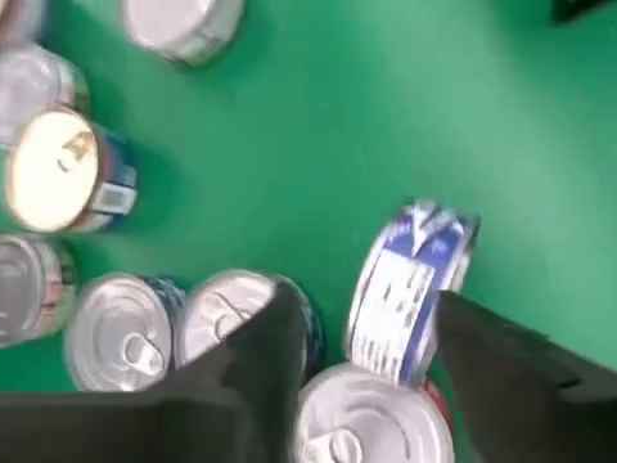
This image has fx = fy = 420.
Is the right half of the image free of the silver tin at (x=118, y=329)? yes
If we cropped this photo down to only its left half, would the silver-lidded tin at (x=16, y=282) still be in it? yes
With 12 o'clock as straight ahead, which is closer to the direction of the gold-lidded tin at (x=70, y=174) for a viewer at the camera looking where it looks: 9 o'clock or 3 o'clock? 9 o'clock
